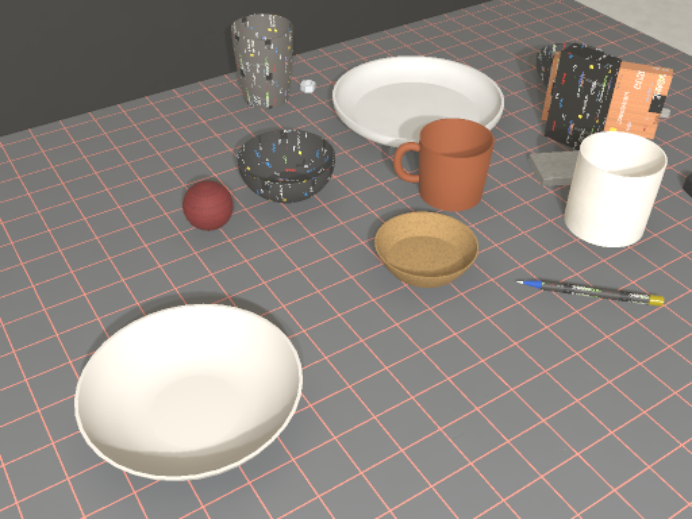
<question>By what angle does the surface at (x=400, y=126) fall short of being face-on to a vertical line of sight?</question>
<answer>About 0 deg.</answer>
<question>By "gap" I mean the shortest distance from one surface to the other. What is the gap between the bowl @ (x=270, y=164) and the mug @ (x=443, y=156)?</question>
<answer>About 6.9 cm.</answer>
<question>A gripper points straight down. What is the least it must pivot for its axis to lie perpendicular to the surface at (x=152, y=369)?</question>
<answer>About 29 deg.</answer>
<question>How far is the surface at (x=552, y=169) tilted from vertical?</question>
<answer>About 90 deg.</answer>
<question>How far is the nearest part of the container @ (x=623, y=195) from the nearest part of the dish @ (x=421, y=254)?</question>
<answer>About 12.5 cm.</answer>
